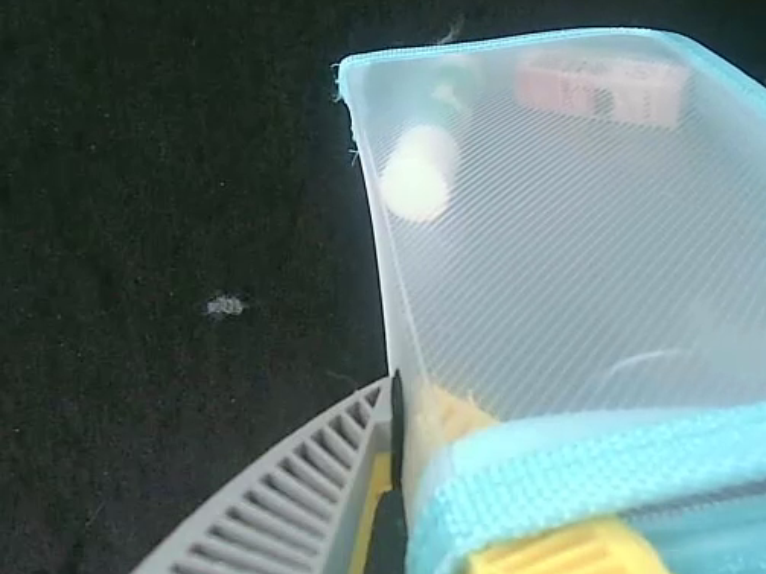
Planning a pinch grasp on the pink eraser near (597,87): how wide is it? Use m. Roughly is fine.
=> ~0.02 m.
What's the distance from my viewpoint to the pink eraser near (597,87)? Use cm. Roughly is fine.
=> ~26 cm.
